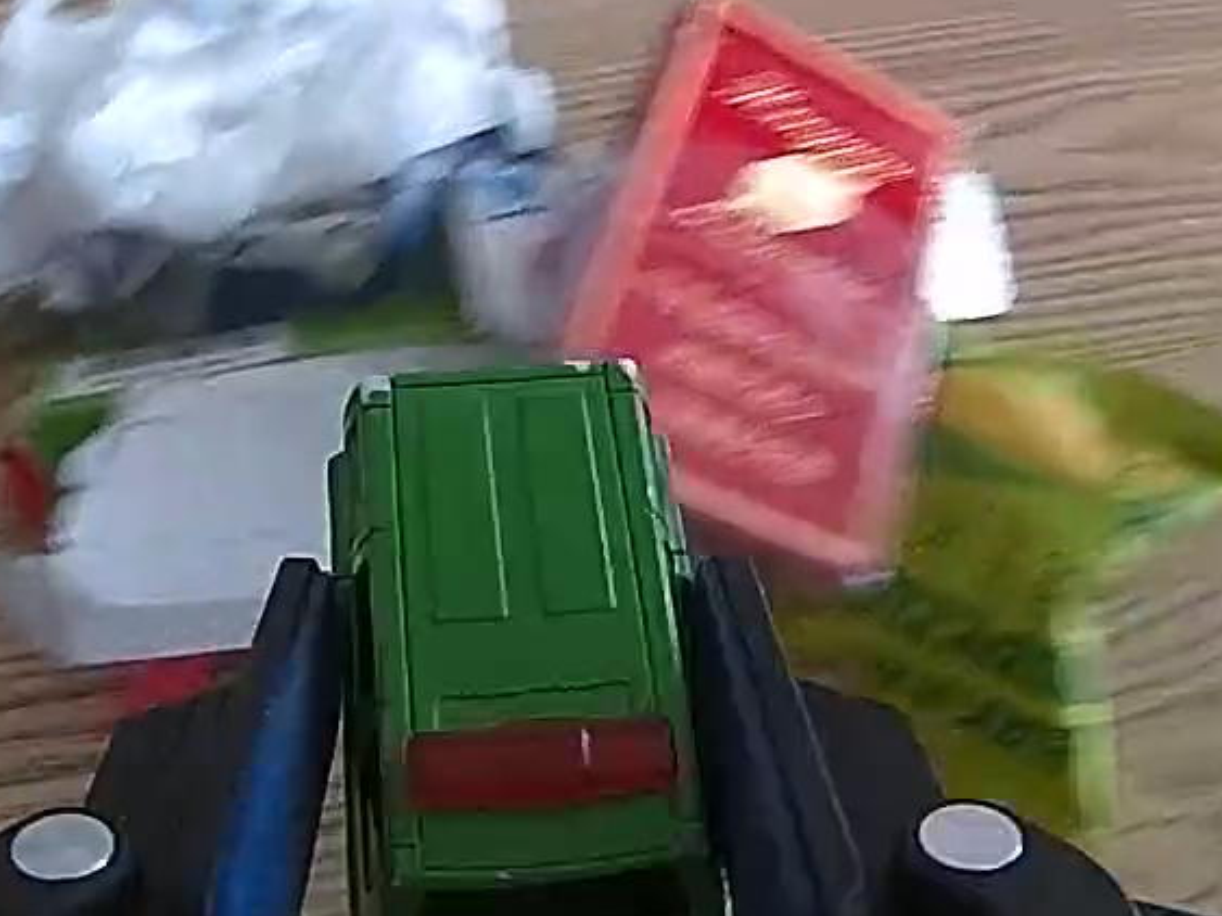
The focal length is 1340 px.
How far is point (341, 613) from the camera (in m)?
0.114
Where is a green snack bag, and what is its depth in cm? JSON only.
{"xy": [1055, 465], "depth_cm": 19.1}
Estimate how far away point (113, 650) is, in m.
0.185
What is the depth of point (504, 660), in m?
0.104
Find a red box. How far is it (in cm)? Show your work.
Location: (767, 231)
Opposite edges: (607, 220), (931, 344)
Apparent span = √((931 - 607)² + (344 - 220)²) = 347 px
Actual span ≈ 5.3 cm
Distance = focal length · actual span / apparent span = 1340 · 5.3 / 347 = 20.5 cm
